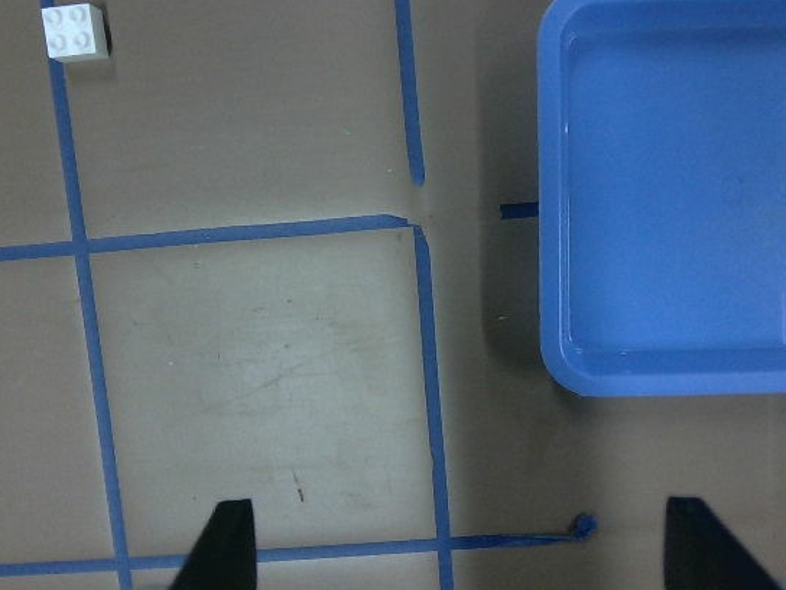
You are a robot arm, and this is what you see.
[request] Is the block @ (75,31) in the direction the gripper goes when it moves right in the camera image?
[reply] no
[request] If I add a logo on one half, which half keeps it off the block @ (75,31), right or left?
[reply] right
